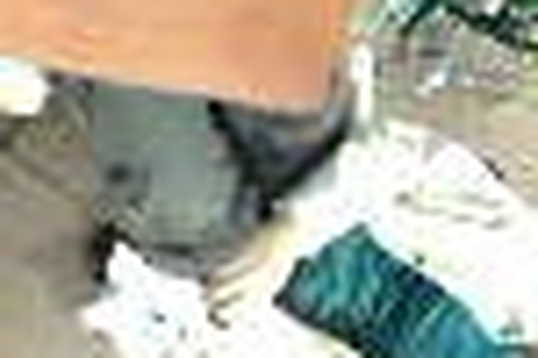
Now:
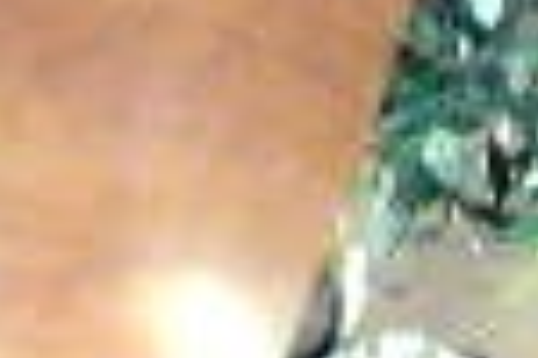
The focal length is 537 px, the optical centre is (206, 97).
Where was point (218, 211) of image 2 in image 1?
out of view
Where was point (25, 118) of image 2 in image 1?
out of view
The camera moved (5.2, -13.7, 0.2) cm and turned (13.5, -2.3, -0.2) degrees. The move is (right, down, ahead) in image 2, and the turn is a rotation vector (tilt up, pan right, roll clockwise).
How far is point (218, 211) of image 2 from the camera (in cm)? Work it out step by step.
In image 1: out of view, so can't triangulate
Depth ≈ 38.0 cm
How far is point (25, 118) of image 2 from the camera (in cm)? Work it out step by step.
In image 1: out of view, so can't triangulate
Depth ≈ 28.6 cm
